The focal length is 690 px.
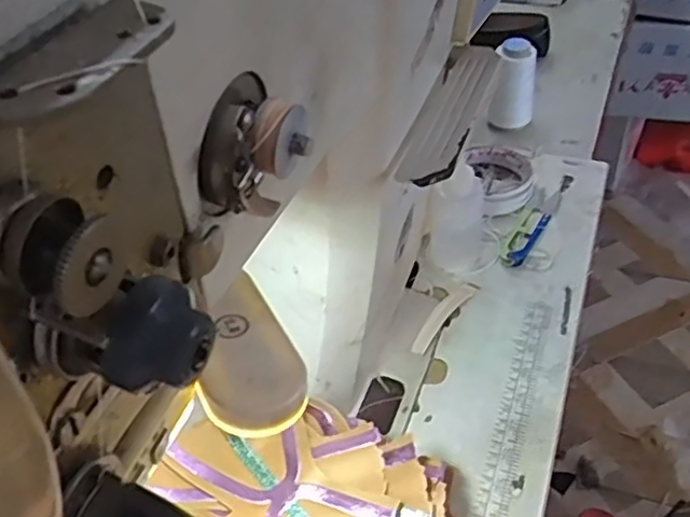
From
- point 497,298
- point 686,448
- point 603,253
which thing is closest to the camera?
point 497,298

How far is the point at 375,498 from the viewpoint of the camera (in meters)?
0.415

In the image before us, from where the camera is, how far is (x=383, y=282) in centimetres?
59.8

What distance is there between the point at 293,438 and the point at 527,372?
0.200 metres

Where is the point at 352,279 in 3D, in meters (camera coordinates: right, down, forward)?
(0.004, 0.013, 0.423)

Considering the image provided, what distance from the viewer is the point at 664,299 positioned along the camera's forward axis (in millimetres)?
1536

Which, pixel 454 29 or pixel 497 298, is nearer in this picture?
pixel 454 29

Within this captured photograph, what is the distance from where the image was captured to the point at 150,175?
148 millimetres

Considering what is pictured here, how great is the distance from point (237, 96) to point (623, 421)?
1.312 metres

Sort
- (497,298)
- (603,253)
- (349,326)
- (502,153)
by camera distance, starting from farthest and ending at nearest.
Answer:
(603,253), (502,153), (497,298), (349,326)

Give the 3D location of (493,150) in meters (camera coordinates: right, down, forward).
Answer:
(0.154, -0.112, 0.716)

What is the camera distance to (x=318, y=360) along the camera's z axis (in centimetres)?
46.1

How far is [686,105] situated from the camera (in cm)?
155.8

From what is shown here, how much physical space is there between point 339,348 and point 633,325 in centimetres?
118.6

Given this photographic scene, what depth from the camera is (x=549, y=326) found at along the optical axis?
57.2 cm

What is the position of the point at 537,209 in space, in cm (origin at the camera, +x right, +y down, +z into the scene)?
(18.6, -4.7, 66.9)

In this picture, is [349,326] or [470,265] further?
[470,265]

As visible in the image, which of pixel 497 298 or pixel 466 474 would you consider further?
pixel 497 298

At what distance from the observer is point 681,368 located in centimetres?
139.7

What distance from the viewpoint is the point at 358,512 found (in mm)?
411

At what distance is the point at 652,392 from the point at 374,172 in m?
1.202

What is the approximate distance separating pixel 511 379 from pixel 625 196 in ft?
4.408

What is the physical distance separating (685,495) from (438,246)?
886 millimetres
